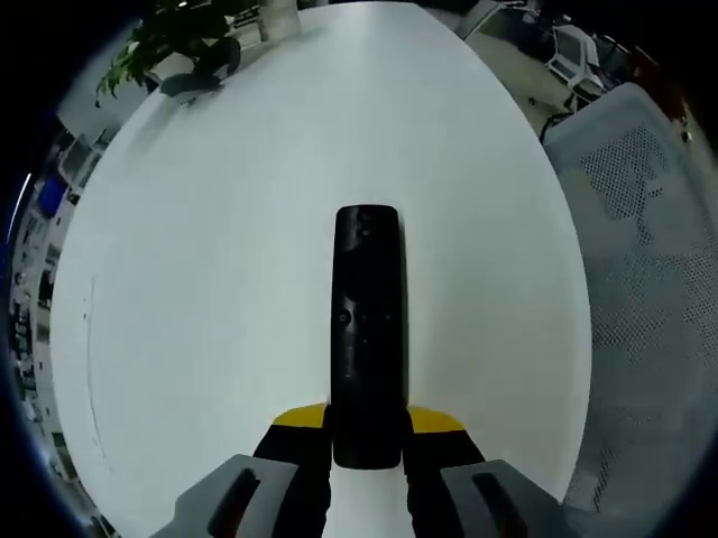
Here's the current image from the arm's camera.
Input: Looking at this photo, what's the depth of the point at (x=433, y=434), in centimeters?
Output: 8 cm
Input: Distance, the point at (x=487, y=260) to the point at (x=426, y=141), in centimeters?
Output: 11 cm
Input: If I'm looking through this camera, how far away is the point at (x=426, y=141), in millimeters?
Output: 167 mm
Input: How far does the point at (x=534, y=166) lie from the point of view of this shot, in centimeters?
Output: 16 cm
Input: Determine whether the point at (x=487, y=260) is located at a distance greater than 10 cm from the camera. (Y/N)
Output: Y
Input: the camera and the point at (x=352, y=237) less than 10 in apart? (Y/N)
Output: Y
